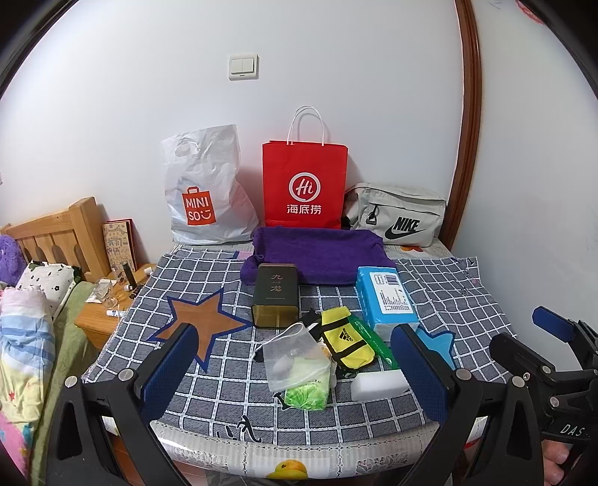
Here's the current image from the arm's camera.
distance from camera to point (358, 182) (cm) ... 72.0
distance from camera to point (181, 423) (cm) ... 23.1
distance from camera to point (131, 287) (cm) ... 67.7
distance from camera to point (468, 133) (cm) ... 56.8
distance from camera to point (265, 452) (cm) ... 21.9
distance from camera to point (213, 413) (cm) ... 25.3
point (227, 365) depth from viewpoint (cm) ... 32.5
